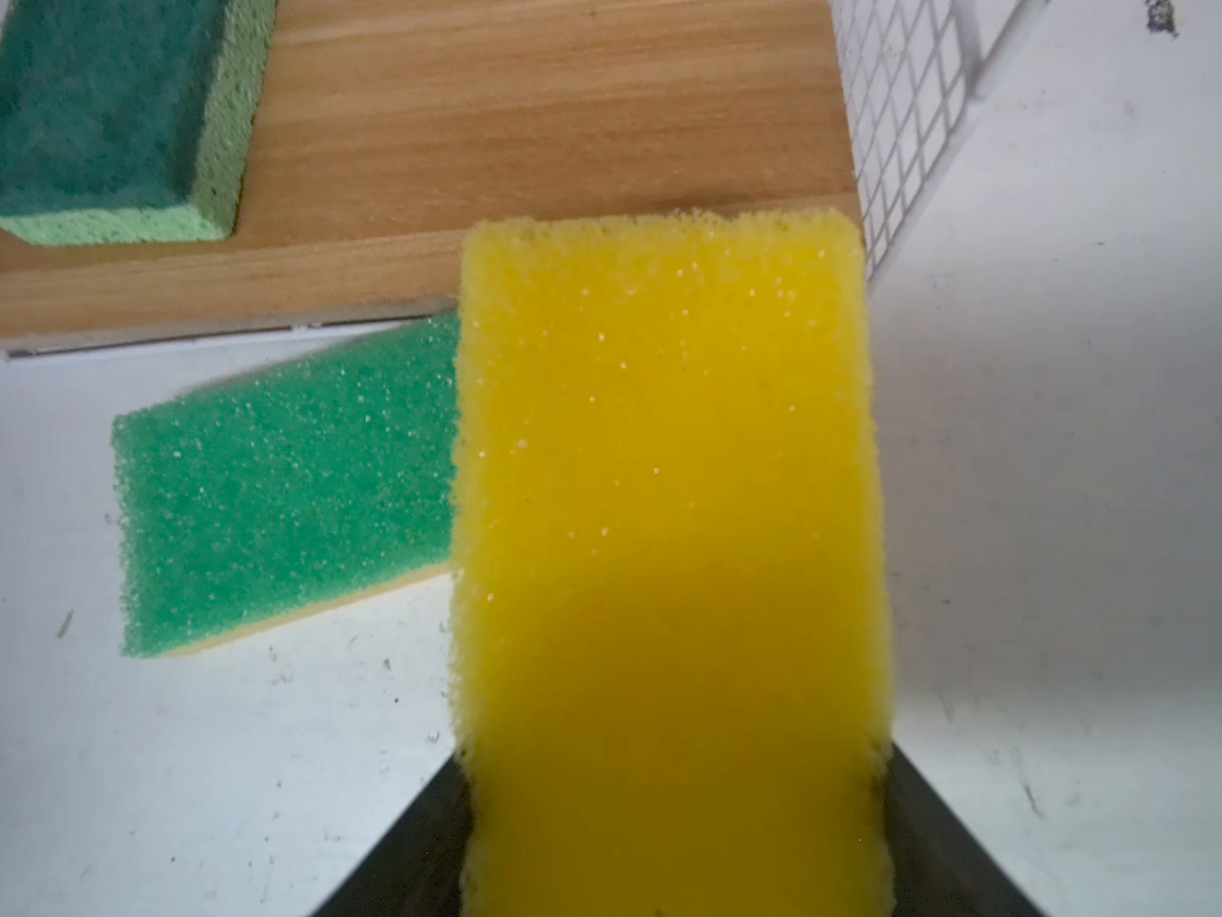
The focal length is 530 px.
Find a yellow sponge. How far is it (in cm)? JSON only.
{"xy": [664, 469], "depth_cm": 8.0}
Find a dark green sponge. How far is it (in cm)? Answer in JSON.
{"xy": [90, 103], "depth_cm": 16.4}
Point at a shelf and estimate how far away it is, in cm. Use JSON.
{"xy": [547, 103], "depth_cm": 18.0}
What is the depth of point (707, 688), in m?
0.077
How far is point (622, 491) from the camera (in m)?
0.080
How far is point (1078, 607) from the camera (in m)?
0.156
